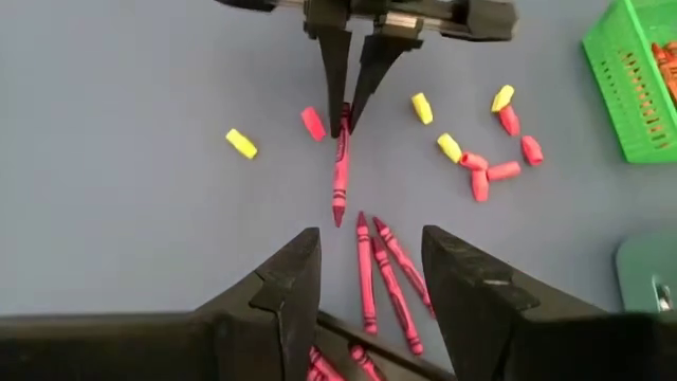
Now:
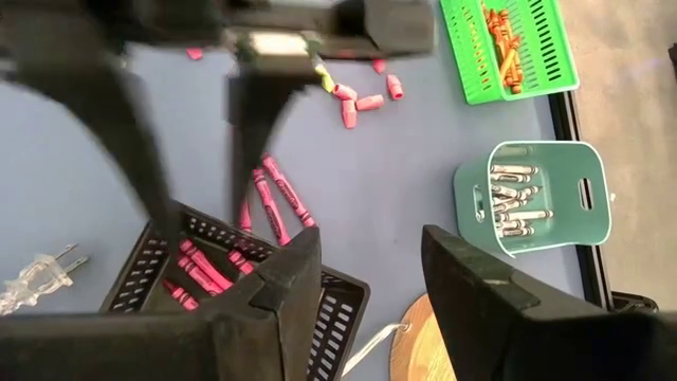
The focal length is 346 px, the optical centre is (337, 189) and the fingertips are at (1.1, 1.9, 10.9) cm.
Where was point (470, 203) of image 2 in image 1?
[644, 289]
